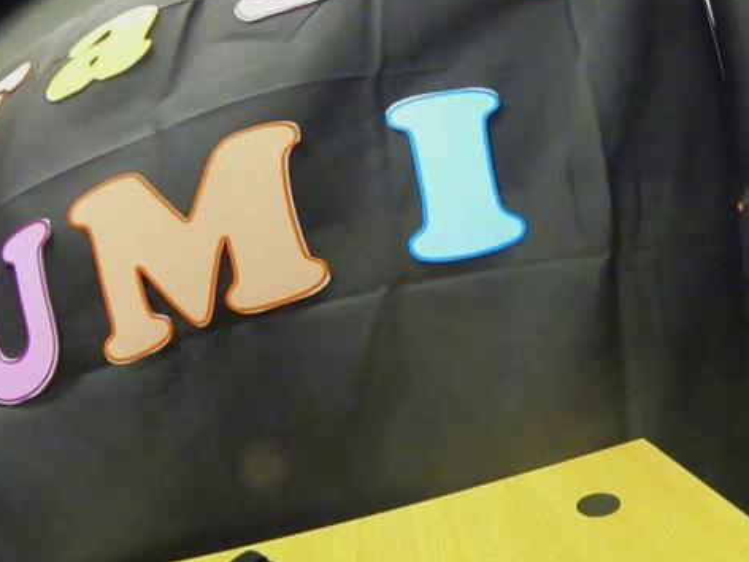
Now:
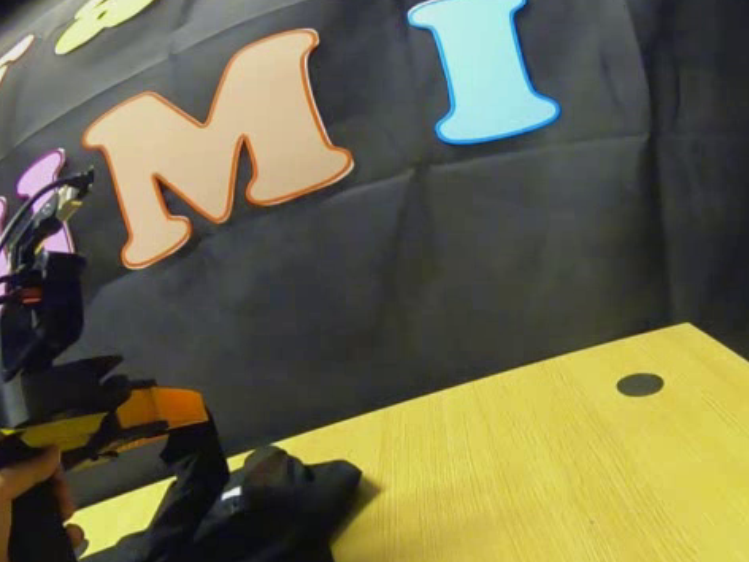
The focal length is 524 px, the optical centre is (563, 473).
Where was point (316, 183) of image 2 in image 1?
[293, 294]
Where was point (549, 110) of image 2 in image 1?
[516, 228]
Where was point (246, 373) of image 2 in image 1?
[224, 482]
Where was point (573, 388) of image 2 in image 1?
[536, 506]
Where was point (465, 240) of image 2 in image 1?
[435, 359]
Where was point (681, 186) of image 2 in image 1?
[637, 304]
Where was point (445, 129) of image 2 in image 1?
[417, 245]
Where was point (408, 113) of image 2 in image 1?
[383, 225]
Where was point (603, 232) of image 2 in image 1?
[564, 352]
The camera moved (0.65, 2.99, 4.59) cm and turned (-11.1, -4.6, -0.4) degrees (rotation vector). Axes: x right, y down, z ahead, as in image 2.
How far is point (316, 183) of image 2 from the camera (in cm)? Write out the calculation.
Same point in image 1: (293, 294)
Lens distortion: too large to triangulate
Depth by eye ≈ 49.4 cm
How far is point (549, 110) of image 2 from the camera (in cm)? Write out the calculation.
Same point in image 1: (516, 228)
Lens distortion: too large to triangulate
Depth by eye ≈ 51.1 cm
